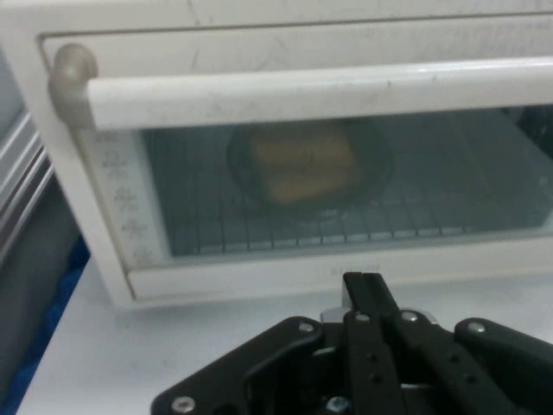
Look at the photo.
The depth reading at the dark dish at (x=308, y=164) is 0.391 m.
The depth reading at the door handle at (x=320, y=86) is 0.250 m.
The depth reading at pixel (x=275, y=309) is 0.512 m.
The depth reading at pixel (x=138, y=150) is 0.335 m.
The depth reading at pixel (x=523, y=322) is 0.509 m.
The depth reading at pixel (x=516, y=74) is 0.260 m.
